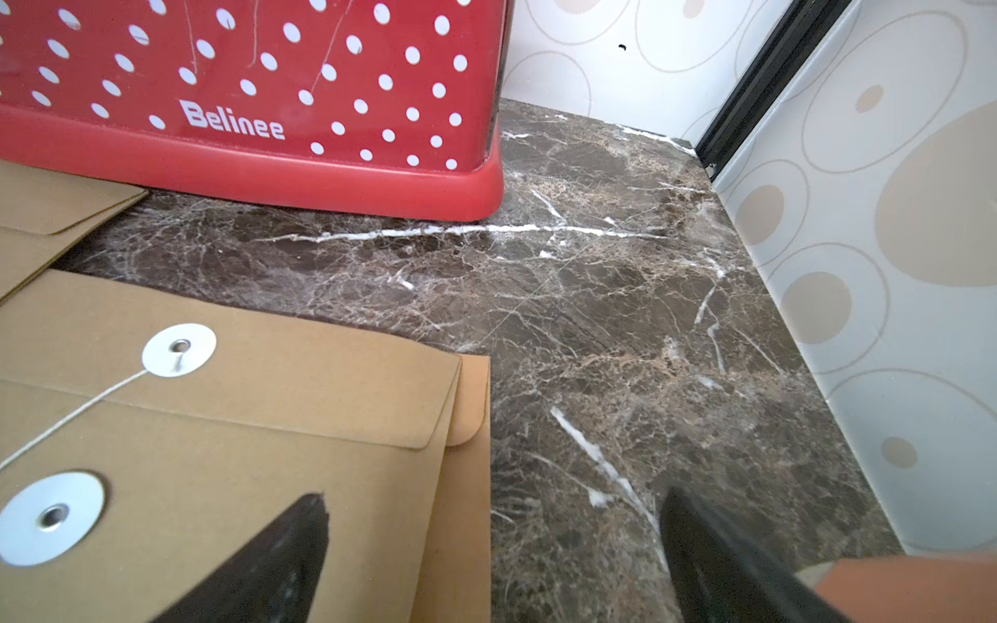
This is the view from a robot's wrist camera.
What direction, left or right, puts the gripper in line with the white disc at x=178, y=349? left
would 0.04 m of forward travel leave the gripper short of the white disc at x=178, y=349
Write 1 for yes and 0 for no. 1
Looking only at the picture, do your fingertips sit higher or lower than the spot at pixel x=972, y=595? higher
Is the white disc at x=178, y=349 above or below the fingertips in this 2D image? above
